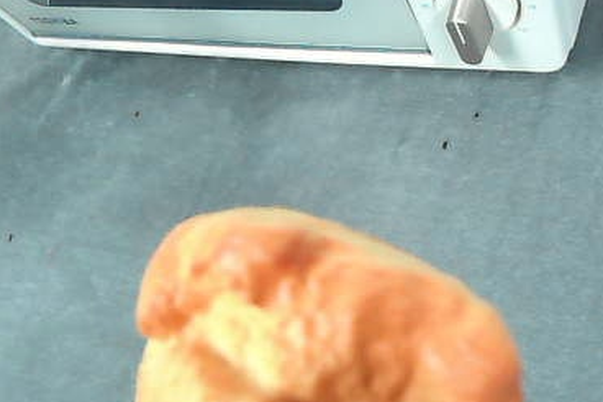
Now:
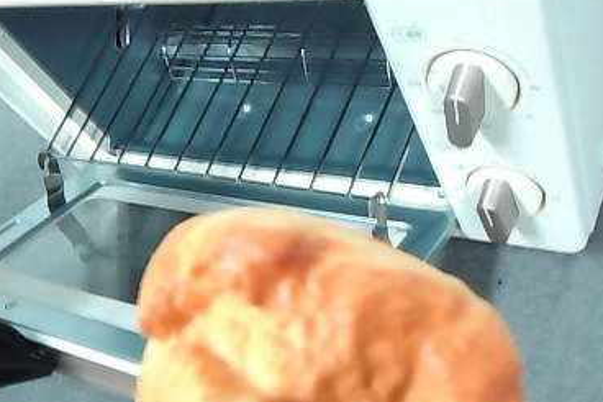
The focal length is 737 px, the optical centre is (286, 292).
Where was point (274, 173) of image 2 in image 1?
[230, 15]
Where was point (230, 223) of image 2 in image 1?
moved
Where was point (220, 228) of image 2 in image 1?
moved
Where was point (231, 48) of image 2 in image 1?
out of view
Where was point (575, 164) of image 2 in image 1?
out of view
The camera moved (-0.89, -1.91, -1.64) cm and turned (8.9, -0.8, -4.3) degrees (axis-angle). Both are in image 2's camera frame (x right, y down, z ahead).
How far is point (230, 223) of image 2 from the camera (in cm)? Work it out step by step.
Same point in image 1: it moved, so can't triangulate
Estimated depth ~ 9.1 cm
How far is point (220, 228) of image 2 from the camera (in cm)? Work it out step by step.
Same point in image 1: it moved, so can't triangulate
Estimated depth ~ 9.1 cm
